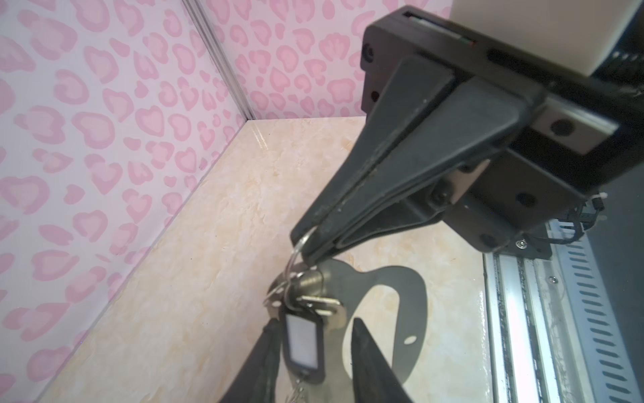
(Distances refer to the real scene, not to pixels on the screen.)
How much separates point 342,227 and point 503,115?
58mm

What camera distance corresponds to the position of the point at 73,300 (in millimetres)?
474

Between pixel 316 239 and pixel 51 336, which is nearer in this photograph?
pixel 316 239

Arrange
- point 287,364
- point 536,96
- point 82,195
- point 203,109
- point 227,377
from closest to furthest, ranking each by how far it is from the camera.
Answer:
point 536,96
point 287,364
point 227,377
point 82,195
point 203,109

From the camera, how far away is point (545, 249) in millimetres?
336

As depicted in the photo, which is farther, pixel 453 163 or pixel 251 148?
pixel 251 148

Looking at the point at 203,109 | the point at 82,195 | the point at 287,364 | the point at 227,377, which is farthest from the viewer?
the point at 203,109

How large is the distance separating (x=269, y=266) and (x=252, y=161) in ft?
1.123

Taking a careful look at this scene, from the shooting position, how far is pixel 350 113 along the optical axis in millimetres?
752

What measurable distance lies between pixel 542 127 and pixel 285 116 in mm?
837

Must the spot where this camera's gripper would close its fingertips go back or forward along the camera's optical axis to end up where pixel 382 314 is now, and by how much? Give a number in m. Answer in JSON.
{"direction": "forward", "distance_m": 0.256}

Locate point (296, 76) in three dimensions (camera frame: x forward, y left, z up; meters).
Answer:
(0.716, 0.052, 0.371)

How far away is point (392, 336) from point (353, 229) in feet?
1.057

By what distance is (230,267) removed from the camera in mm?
476

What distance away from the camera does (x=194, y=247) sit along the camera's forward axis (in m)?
0.536

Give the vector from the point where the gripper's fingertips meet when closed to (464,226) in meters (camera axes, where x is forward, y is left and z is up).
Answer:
(0.017, -0.076, 0.039)

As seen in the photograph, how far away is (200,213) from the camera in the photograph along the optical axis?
1.984 ft

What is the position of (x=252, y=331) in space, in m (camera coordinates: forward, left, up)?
(0.387, 0.104, -0.208)

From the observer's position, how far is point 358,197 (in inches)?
3.02

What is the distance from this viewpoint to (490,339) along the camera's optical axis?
301 millimetres

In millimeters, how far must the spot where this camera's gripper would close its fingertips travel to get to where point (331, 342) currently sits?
18

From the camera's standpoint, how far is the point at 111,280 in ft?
1.739

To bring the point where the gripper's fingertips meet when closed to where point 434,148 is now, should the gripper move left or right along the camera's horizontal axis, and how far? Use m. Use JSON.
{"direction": "right", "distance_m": 0.040}

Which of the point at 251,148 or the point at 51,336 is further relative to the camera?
the point at 251,148

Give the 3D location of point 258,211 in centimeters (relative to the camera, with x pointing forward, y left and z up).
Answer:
(55.2, 13.5, -2.2)

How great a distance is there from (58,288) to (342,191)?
2.171 ft

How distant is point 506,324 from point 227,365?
41.8 cm
